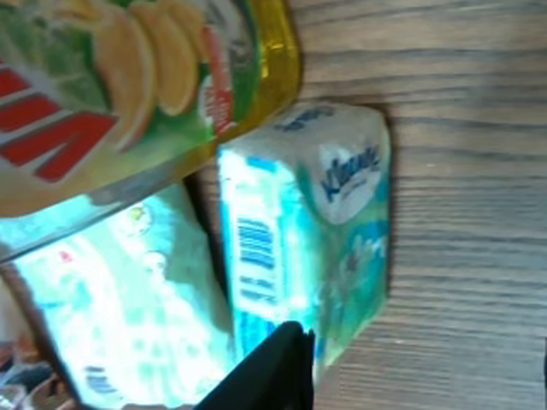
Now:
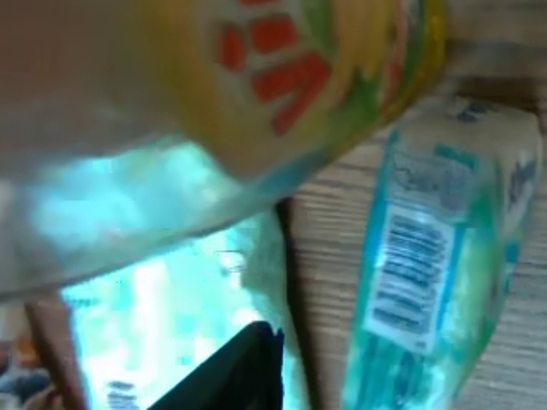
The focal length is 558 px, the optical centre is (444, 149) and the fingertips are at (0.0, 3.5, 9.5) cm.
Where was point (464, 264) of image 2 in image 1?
[292, 248]
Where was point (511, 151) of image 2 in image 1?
[318, 151]
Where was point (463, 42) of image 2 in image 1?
[314, 54]
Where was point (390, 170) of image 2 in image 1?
[223, 179]
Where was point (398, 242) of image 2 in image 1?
[246, 235]
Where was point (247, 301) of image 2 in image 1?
[172, 291]
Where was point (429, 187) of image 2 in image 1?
[250, 190]
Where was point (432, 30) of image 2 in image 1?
[276, 50]
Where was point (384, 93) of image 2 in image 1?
[215, 116]
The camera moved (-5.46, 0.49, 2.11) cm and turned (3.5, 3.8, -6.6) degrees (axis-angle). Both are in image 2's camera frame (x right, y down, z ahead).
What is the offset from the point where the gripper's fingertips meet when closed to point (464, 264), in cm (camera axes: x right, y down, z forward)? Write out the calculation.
Same point in image 1: (292, 248)
Lens distortion: small
With the camera's turn undone = (292, 248) rotated by (-3.5, -3.8, 6.6) degrees = (237, 265)
Disparity in x = 237 - 464 = -227 px
Pixels from centre = 237 - 444 = -207 px
Depth = (focal length × move right - pixels from centre × move ahead) / disparity = (558 × (-5.46) - (-207) × 2.11) / (-227) = (-3046.68 - (-436.77)) / (-227) = -2609.91 / (-227) = 11.5 cm
Right of the camera = (x - centre x) × depth / focal length = (464 - 444) × 11.5 / 558 = 0.4 cm
Down from the camera = (y - centre y) × depth / focal length = (264 - 149) × 11.5 / 558 = 2.4 cm
Offset = (right, down, depth) - fingertips = (0.4, 2.4, 11.5) - (0.0, 3.5, 9.5) = (0.4, -1.1, 2.0) cm
Between the fingers? no
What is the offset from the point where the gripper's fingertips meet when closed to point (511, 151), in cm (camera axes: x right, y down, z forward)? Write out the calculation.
Same point in image 1: (318, 151)
Lens distortion: small
With the camera's turn undone = (318, 151) rotated by (-3.5, -3.8, 6.6) degrees = (277, 168)
Disparity in x = 277 - 511 = -234 px
Pixels from centre = 277 - 444 = -167 px
Depth = (focal length × move right - pixels from centre × move ahead) / disparity = (558 × (-5.46) - (-167) × 2.11) / (-234) = (-3046.68 - (-352.37)) / (-234) = -2694.31 / (-234) = 11.5 cm
Right of the camera = (x - centre x) × depth / focal length = (511 - 444) × 11.5 / 558 = 1.4 cm
Down from the camera = (y - centre y) × depth / focal length = (151 - 149) × 11.5 / 558 = 0.0 cm
Offset = (right, down, depth) - fingertips = (1.4, 0.0, 11.5) - (0.0, 3.5, 9.5) = (1.4, -3.5, 2.0) cm
Between the fingers? no
